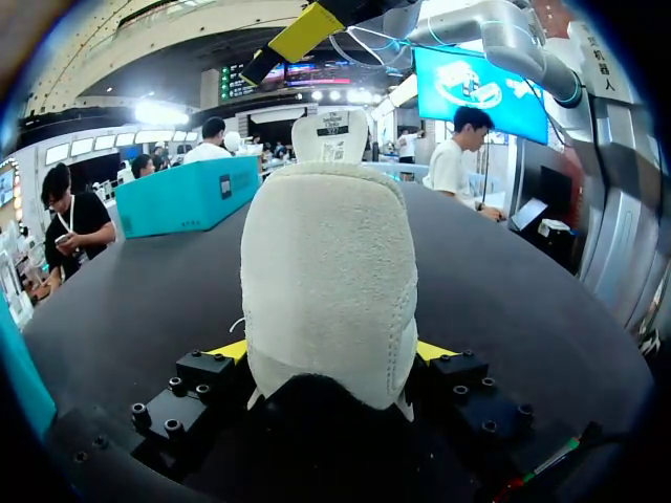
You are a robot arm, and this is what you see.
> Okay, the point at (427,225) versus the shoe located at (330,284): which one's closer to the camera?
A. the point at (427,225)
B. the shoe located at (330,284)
B
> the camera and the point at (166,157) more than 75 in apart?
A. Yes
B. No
A
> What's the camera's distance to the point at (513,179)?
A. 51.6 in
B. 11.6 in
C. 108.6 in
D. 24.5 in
A
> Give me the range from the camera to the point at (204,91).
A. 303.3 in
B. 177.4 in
B
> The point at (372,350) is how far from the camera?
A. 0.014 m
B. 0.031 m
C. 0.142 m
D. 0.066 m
D
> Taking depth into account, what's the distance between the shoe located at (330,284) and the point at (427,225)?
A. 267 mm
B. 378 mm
B
